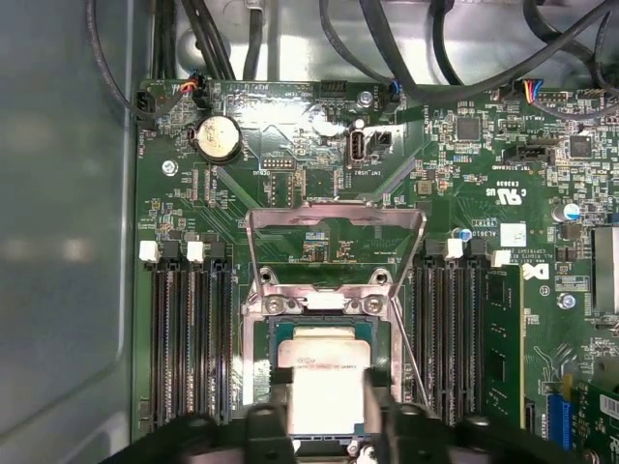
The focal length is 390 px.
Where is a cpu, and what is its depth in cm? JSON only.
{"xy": [325, 368], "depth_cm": 17.7}
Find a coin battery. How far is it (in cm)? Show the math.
Position in the image: (218, 138)
Endpoints: (199, 120), (237, 157)
Size in the image = √((237 − 199)² + (157 − 120)²) = 53 px
Actual size ≈ 2.5 cm
Depth = focal length × actual size ÷ size in the image = 390 × 2.5 ÷ 53 = 18.4 cm
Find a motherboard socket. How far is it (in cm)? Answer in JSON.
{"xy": [249, 327], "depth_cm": 18.3}
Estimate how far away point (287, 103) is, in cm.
19.0
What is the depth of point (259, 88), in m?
0.190
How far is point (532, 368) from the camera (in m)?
0.190
